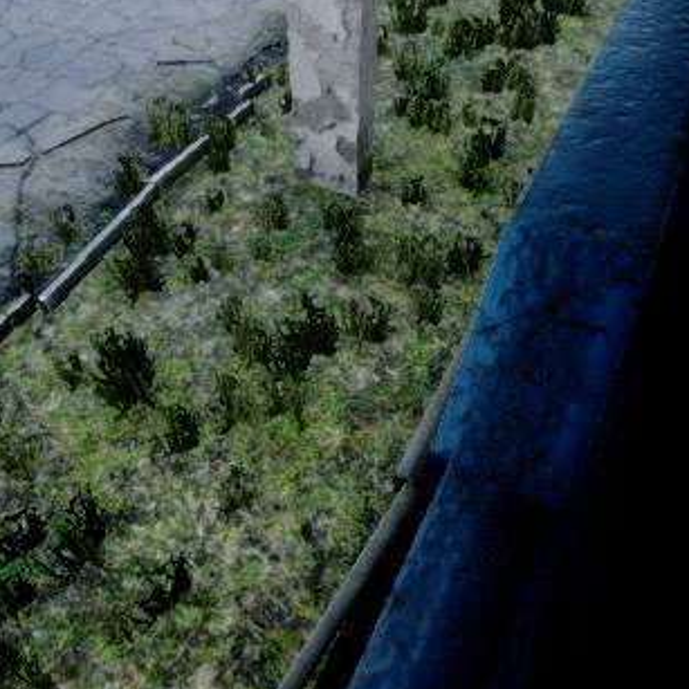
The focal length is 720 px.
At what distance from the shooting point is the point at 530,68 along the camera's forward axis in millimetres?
7403

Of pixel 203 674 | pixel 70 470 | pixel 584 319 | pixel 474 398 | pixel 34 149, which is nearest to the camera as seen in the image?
pixel 584 319

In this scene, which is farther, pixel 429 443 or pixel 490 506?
pixel 429 443

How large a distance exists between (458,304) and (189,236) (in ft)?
6.93

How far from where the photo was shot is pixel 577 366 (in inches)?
40.7

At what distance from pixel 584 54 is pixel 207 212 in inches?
177

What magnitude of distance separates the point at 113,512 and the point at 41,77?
5392 millimetres

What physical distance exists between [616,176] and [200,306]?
4434mm

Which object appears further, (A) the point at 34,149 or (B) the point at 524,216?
(A) the point at 34,149

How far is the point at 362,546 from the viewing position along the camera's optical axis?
4233mm

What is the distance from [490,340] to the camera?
1.07 metres

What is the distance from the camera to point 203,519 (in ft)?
14.0

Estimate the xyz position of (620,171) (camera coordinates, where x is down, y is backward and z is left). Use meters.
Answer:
(-0.26, -1.09, -0.40)

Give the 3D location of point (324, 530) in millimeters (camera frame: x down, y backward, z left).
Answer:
(987, -4276, 140)

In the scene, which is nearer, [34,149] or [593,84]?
[593,84]

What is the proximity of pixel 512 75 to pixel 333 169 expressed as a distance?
2.34 meters

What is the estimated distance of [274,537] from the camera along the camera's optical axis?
13.9 ft

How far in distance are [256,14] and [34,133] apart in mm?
3173

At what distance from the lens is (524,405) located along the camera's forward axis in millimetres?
1070

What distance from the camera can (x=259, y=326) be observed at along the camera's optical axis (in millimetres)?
5165

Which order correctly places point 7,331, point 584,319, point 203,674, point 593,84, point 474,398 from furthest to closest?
point 7,331, point 203,674, point 593,84, point 474,398, point 584,319

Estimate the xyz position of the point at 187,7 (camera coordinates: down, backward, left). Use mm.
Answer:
(-4302, -8409, 1987)

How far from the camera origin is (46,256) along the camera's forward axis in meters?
5.36
